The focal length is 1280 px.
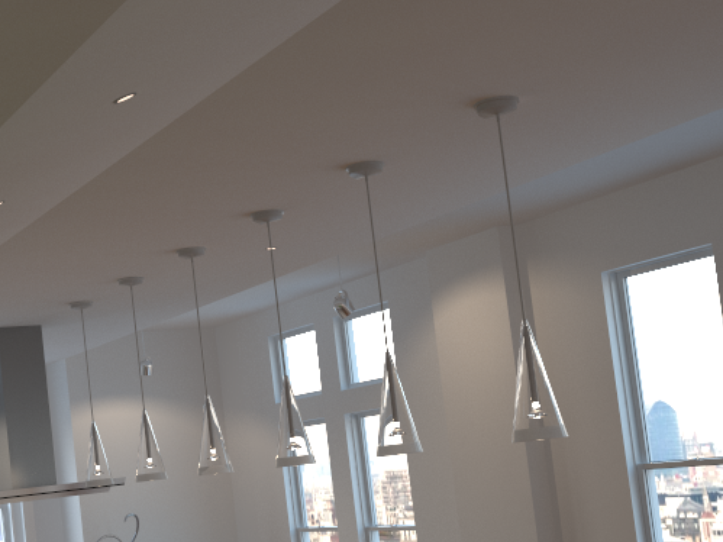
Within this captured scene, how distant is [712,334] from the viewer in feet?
20.4

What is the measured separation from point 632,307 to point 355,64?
373 centimetres

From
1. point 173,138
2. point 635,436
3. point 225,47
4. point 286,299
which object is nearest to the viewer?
point 225,47

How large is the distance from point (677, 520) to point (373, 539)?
9.23ft

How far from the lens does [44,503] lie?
32.6 feet

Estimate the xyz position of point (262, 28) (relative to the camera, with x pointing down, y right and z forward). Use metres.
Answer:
(-0.51, -0.21, 2.72)

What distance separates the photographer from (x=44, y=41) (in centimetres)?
205

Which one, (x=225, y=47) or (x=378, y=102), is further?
(x=378, y=102)

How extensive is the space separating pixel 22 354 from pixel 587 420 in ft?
10.7

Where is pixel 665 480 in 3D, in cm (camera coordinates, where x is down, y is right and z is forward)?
(104, 150, 644)

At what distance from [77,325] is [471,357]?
240 centimetres

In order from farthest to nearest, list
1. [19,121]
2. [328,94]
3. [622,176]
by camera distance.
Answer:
[622,176] > [328,94] > [19,121]

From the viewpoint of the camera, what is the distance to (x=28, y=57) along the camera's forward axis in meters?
2.12

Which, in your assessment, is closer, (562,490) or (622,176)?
(622,176)

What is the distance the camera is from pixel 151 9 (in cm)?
207

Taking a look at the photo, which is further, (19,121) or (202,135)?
(202,135)

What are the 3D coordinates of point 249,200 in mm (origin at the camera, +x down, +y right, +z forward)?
(-259, -413, 4760)

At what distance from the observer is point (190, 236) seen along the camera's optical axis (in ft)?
17.5

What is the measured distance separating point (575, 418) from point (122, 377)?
4347 millimetres

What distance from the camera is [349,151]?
165 inches

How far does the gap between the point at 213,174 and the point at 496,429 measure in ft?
11.2

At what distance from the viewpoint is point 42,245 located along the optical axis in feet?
16.8

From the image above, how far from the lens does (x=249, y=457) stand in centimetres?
1004
